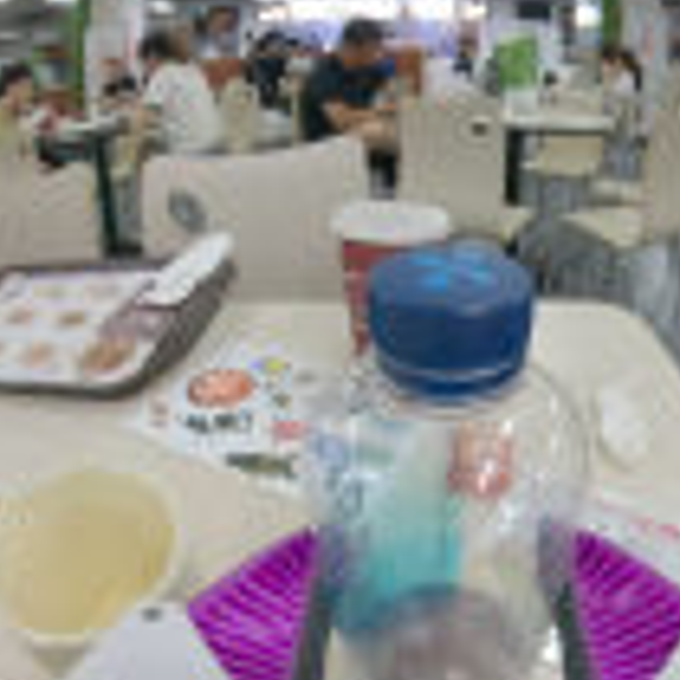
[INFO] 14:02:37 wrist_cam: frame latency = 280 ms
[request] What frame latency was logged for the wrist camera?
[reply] 280 ms
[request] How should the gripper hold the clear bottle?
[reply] Gently, around its sides
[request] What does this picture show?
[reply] A gripper with purple fingers is at a clear plastic bottle on a table with cups and a tray, in a busy eating area with people seated in the background.
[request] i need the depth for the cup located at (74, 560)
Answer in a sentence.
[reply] It's 0.225 m away.
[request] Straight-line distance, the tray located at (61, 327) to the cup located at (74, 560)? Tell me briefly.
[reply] 0.397 m or so.
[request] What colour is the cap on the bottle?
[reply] The cap is dark blue with lighter blue marks on top.
